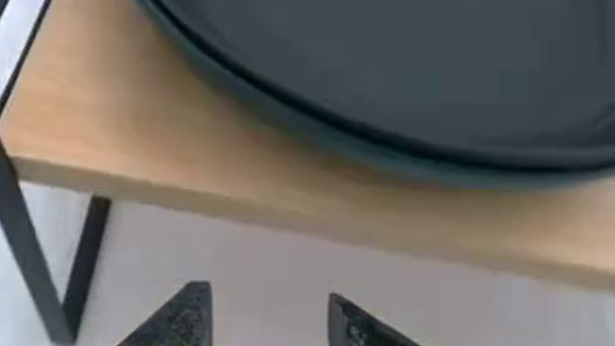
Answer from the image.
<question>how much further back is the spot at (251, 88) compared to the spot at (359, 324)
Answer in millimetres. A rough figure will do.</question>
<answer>about 51 millimeters</answer>
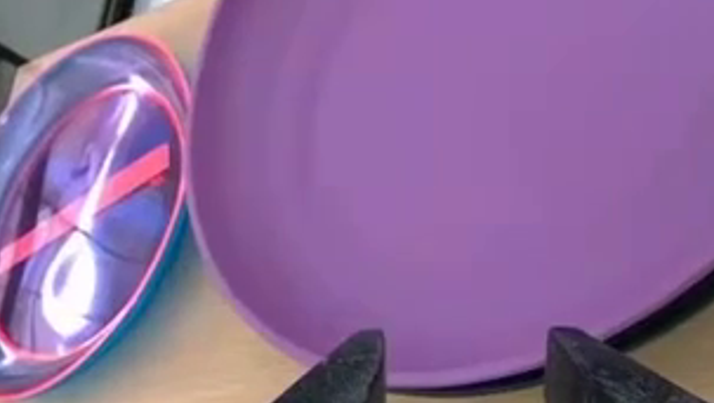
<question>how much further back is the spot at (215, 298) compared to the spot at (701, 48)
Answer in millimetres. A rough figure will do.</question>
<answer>about 92 millimeters</answer>
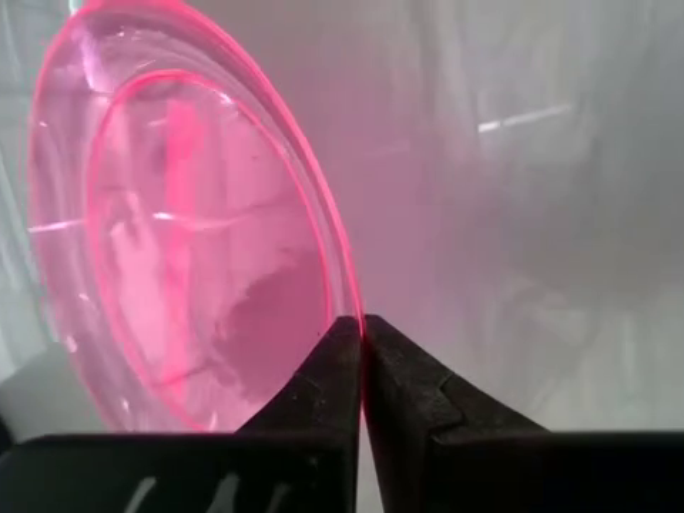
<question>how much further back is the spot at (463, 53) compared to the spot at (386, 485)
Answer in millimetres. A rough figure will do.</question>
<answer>about 50 millimeters</answer>
